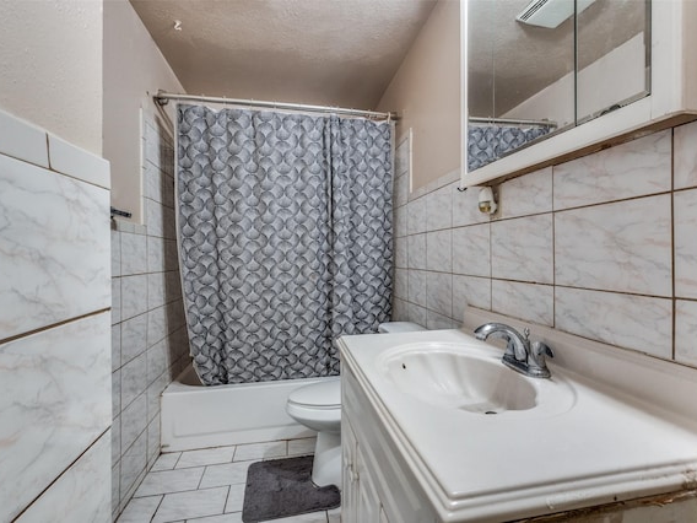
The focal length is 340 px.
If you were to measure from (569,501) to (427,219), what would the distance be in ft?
4.42

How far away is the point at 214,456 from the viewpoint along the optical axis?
1.81 metres

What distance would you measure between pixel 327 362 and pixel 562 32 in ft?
6.12

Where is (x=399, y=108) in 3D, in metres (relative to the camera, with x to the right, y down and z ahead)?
(0.32, -0.95, 2.13)

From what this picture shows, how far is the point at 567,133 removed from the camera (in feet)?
2.49

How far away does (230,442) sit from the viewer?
6.25ft

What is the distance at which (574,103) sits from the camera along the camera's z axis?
0.79 m

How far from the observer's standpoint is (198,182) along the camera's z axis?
1.89 metres

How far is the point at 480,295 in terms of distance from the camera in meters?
1.20

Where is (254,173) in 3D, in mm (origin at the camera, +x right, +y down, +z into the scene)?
(-526, -495, 1960)

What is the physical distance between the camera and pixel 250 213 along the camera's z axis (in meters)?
1.95

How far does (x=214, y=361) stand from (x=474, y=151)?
170cm

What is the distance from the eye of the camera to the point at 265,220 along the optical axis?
197cm

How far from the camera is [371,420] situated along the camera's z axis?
2.32 ft

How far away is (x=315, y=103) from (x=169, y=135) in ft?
3.50

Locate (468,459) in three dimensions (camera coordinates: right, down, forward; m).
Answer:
(0.16, 0.27, 0.46)

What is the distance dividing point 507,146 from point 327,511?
152 cm

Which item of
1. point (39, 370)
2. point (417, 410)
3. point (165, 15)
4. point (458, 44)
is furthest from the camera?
point (165, 15)

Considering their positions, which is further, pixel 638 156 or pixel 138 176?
pixel 138 176

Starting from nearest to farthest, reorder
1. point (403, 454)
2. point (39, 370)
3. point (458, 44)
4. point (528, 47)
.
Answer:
point (39, 370), point (403, 454), point (528, 47), point (458, 44)

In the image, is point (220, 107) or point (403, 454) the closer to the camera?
point (403, 454)

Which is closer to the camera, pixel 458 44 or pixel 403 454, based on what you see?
pixel 403 454

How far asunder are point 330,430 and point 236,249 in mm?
1054
